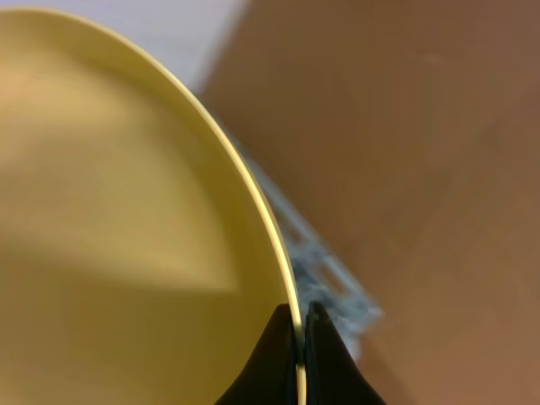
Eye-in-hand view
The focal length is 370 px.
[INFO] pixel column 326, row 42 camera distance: 532 millimeters
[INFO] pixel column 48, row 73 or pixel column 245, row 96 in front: pixel column 48, row 73
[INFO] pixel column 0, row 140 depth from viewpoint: 146 millimeters
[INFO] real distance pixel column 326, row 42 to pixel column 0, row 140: 479 millimeters
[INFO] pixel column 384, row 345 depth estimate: 598 millimeters
